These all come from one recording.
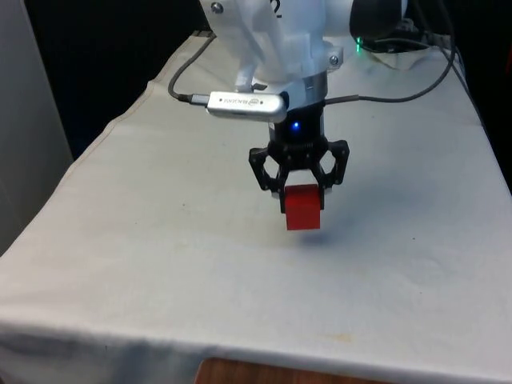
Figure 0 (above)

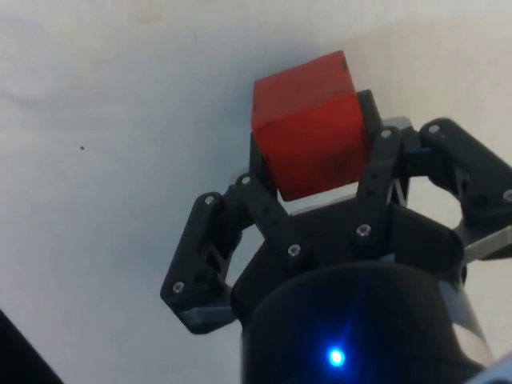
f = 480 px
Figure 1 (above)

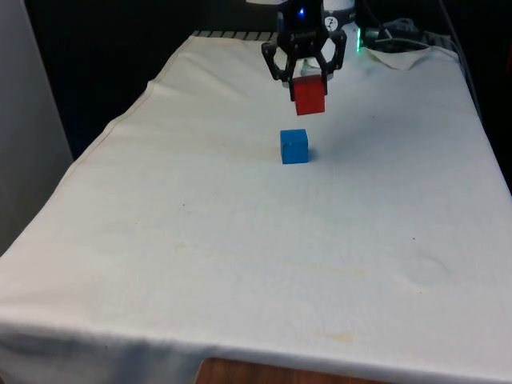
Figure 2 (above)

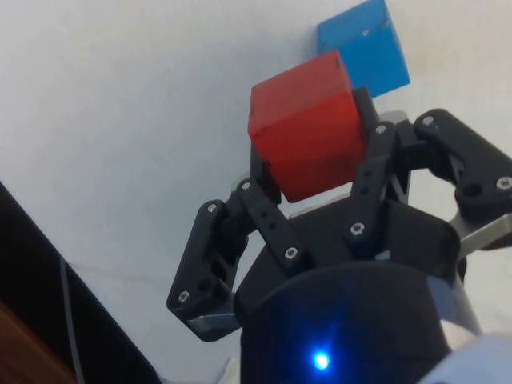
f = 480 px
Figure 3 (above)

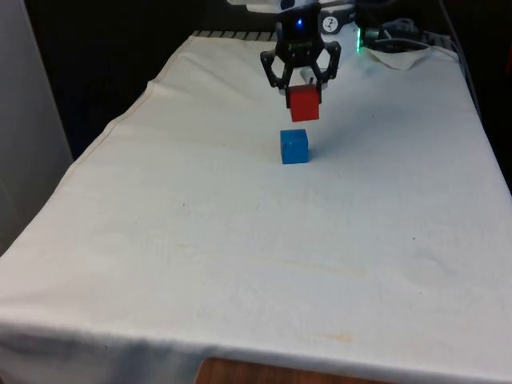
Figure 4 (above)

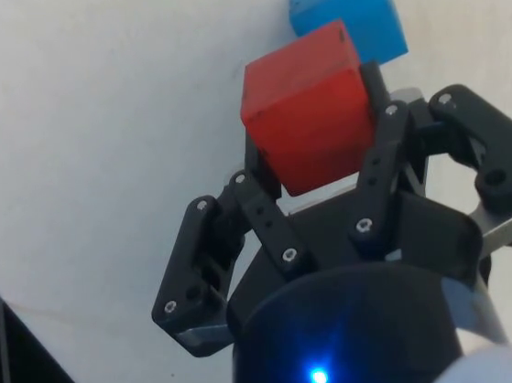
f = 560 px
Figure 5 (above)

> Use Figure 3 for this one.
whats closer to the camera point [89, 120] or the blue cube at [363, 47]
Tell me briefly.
Should be the blue cube at [363, 47].
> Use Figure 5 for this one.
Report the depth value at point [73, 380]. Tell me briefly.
Point [73, 380] sits about 652 millimetres away.
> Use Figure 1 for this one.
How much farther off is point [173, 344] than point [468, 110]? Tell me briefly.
Approximately 191 millimetres.
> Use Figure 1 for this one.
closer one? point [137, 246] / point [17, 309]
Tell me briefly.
Point [137, 246] is nearer the lens.
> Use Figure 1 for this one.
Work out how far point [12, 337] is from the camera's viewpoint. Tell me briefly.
517 millimetres.
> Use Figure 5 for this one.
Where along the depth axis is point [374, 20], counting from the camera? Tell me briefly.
294 millimetres, roughly.
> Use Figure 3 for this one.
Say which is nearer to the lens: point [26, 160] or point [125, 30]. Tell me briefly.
Point [125, 30] is nearer.
